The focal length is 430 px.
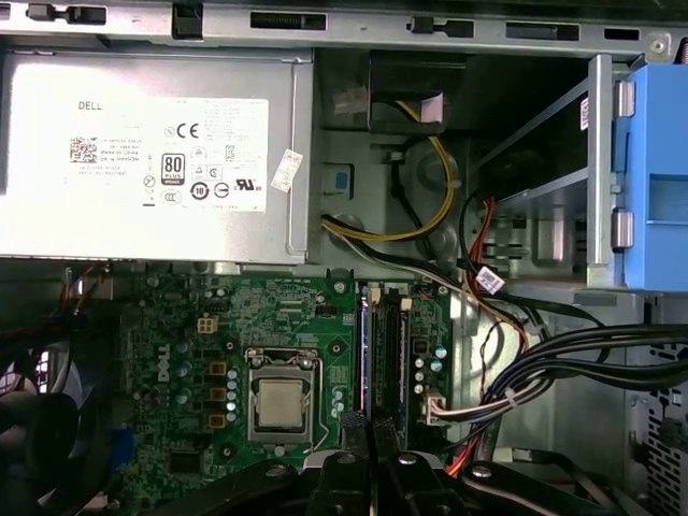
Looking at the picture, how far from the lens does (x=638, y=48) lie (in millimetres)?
153

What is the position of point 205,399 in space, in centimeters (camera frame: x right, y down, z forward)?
(-9.5, 9.6, 29.8)

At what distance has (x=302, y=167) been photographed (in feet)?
0.52

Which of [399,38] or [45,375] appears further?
[45,375]

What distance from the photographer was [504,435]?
31.5 centimetres

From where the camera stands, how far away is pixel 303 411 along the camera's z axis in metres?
0.29

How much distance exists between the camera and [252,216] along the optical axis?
0.522 feet

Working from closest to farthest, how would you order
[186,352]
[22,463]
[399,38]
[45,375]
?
[399,38]
[22,463]
[45,375]
[186,352]

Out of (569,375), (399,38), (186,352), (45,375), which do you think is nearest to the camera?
(399,38)

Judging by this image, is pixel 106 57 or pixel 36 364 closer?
pixel 106 57

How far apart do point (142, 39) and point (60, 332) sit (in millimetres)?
145

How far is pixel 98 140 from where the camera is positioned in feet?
0.52

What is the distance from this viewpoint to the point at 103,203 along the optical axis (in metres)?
0.16

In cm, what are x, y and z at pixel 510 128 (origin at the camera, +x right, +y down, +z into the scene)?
(10.7, -8.5, 26.9)

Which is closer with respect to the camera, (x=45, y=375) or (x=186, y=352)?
(x=45, y=375)

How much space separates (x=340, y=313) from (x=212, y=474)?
0.14 metres

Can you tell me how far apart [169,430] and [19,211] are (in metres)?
0.20

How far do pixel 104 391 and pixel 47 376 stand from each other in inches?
1.69

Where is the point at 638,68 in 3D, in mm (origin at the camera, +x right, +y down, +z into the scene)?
(110, -72, 157)

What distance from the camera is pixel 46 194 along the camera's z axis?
15.9cm

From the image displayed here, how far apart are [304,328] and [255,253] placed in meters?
0.15

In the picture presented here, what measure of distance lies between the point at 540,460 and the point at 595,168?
0.19 metres

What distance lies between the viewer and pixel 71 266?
0.24 m
